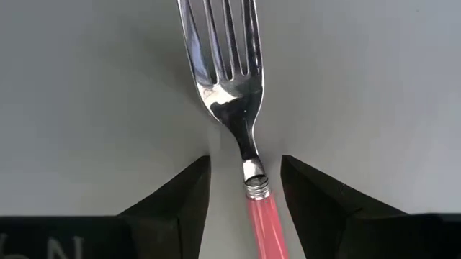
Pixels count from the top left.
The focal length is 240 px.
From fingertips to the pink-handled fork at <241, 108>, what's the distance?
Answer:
About 31 mm
